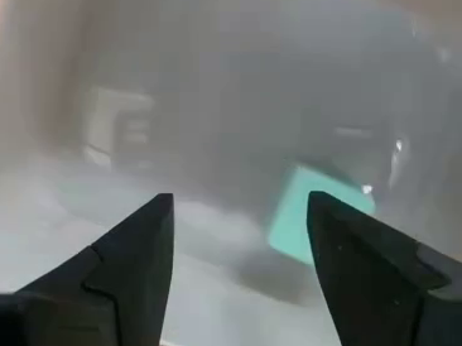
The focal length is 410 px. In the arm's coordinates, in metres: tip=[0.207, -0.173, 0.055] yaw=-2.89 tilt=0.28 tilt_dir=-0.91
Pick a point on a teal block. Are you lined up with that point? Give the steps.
Teal block: at (309, 181)
Going straight down, the gripper lands at: (250, 166)
Offset right in the picture ≈ 0.022 m
Offset up in the picture ≈ -0.002 m
Picture right, in the arm's axes = (cos(yaw), sin(yaw)) = (cos(-2.89), sin(-2.89)) = (-0.969, -0.249)
Picture up, in the arm's axes = (-sin(yaw), cos(yaw)) = (0.249, -0.969)
Move = offset right × picture right + offset up × picture up = 0.022 × (-0.969, -0.249) + (-0.002) × (0.249, -0.969) = (-0.022, -0.004) m
New position = tip + move = (0.207, -0.173) + (-0.022, -0.004) = (0.185, -0.177) m
Distance to move = √((-0.022)² + (-0.004)²) = 0.022 m
Lined up (within 0.02 m)? 0.022 ≥ 0.02, so no
